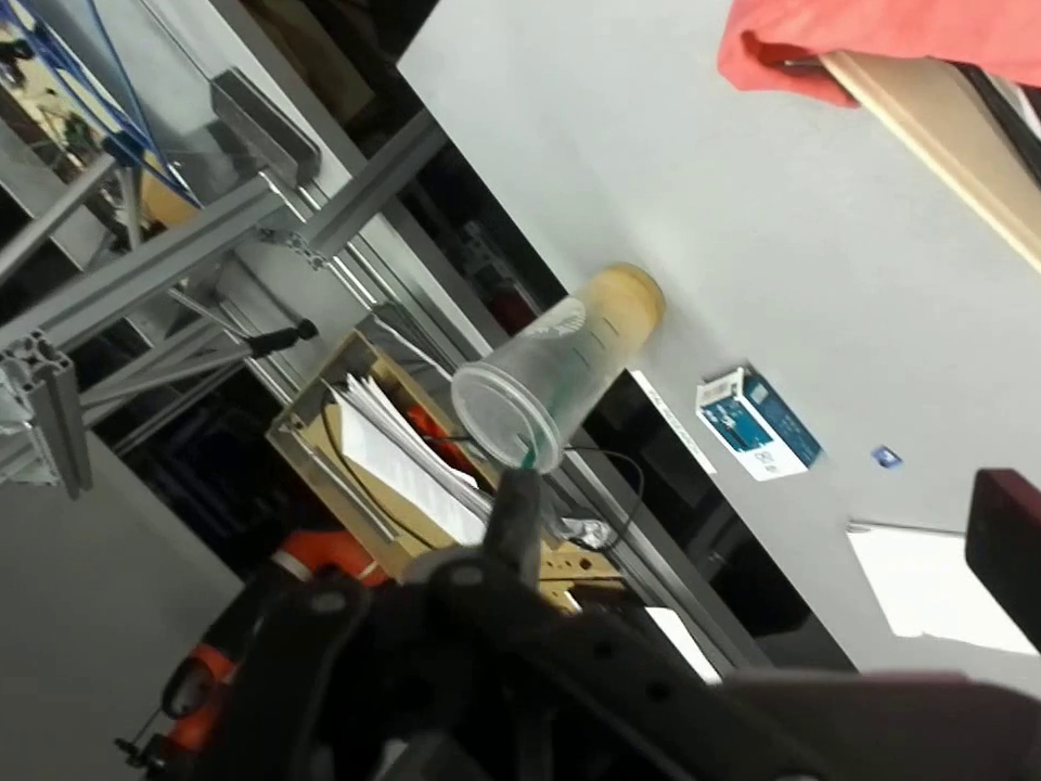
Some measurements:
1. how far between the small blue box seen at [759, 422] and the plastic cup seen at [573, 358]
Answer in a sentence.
The small blue box and the plastic cup sit about 17.8 centimetres from each other.
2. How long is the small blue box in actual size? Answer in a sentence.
The overall length of the small blue box works out to 11.0 centimetres.
